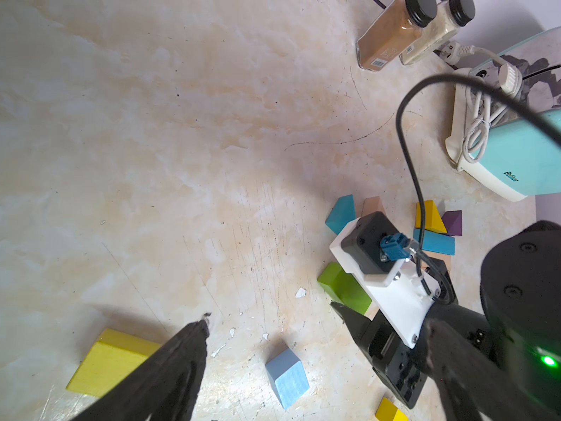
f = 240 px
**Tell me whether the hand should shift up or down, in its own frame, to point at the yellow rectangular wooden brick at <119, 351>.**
Down

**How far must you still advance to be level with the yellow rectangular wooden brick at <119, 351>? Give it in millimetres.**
About 44 millimetres

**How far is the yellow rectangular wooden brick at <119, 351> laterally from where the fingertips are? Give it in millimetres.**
Left: 139 millimetres

